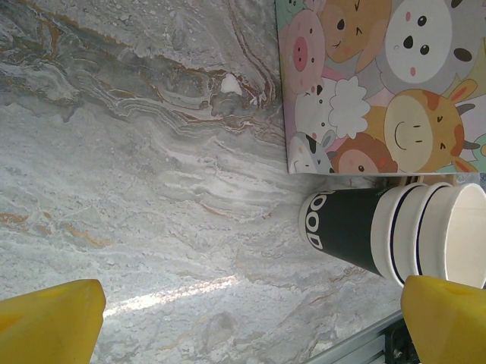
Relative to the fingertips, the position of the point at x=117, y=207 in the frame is higher.
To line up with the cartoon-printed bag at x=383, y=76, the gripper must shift right.
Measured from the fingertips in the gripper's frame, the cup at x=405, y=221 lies 0.11 meters right, 0.05 meters down and 0.11 meters forward.
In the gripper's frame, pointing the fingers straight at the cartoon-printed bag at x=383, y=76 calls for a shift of 0.09 meters right and 0.05 meters up.
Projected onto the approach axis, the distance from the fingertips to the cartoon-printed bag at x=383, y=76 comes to 0.14 meters.
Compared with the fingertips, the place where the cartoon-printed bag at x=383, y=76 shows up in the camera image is higher.
